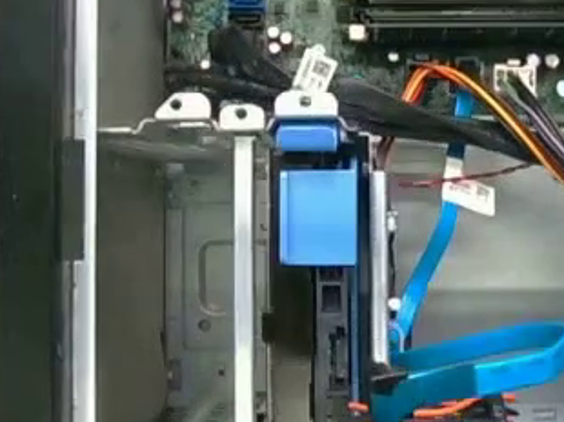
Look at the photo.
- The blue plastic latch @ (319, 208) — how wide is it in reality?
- About 21 millimetres, judging by the image.
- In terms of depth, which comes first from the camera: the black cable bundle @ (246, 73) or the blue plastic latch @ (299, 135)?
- It's the blue plastic latch.
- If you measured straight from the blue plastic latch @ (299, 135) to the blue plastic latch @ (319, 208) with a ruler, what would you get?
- Around 21 millimetres, point to point.
